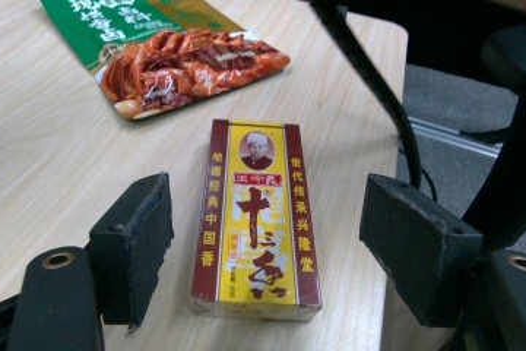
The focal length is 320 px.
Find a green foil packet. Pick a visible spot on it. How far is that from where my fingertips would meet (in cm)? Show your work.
Where the fingertips would meet: pixel (266, 196), depth: about 11.4 cm
Green foil packet: pixel (165, 53), depth: about 28.0 cm
Ahead = object depth - fingertip depth = 28.0 - 11.4 = 16.6 cm
Right of the fingertips: about -7.5 cm
Down from the fingertips: about -11.6 cm
Distance = sqrt(ahead^2 + right^2 + down^2) = sqrt(16.6^2 + (-7.5)^2 + (-11.6)^2) = 21.6 cm
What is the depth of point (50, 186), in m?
0.198
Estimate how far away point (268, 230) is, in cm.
16.2
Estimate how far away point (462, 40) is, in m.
1.012
